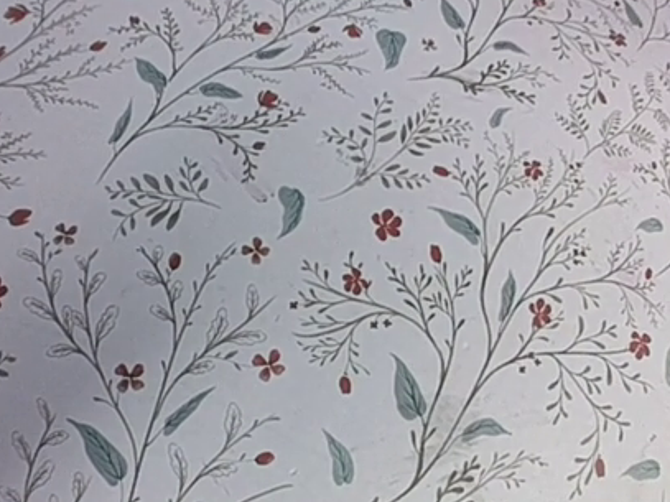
Tell me the distance from the viewpoint to the floral table @ (339, 278). Use cm. A rough figure will do. 27
Which is the far one, pixel (305, 251) or pixel (167, 392)? pixel (305, 251)
Can you measure pixel (175, 27) to the floral table @ (339, 278) in cm? A rough figure will do. 18
Does pixel (335, 168) sit beyond the 60 cm mark from the camera? no
How do pixel (549, 48) and pixel (535, 387) compare, which is closer to the camera? pixel (535, 387)
